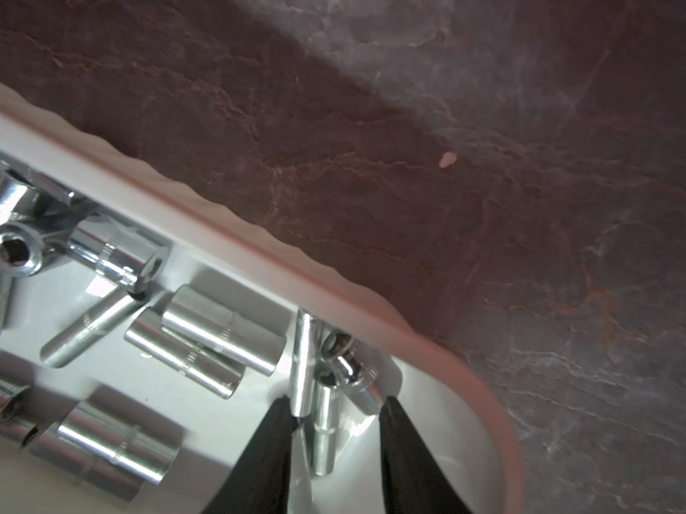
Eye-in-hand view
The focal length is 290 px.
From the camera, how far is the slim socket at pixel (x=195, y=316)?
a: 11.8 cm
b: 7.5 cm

a

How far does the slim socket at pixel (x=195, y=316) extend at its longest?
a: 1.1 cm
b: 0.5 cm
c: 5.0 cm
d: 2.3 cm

c

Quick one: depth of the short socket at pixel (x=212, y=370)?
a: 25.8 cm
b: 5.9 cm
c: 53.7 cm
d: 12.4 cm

d

